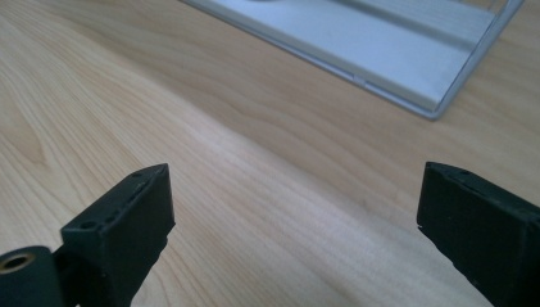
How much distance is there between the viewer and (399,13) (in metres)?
0.243

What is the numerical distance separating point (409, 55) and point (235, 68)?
0.131 metres

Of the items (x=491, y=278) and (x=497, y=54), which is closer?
(x=491, y=278)

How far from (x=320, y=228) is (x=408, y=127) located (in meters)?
0.096

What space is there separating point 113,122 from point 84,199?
0.185ft

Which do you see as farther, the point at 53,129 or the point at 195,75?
the point at 195,75

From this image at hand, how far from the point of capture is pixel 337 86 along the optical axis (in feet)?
0.682

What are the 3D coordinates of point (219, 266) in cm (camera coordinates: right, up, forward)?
(-2.3, -5.3, 13.1)

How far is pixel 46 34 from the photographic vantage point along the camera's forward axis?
24.5cm

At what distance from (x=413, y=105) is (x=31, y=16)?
13.65 inches

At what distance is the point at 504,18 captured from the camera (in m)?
0.170

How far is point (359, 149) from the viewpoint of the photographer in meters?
0.173

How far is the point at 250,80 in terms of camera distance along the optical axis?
211 mm

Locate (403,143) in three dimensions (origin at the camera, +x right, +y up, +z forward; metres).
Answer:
(0.085, 0.007, 0.177)

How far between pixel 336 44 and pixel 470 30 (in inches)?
4.55

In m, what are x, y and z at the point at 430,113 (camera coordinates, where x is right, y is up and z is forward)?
(0.108, 0.027, 0.187)

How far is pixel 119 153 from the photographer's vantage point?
16.8cm

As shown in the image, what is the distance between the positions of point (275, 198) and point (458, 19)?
0.747 ft

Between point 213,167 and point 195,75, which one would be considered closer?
point 213,167

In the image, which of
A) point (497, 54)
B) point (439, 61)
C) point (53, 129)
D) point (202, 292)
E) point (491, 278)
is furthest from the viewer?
point (497, 54)

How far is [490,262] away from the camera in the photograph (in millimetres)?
67

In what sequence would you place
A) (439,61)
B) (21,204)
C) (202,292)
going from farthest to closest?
(439,61)
(21,204)
(202,292)

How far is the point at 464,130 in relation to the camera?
0.606ft
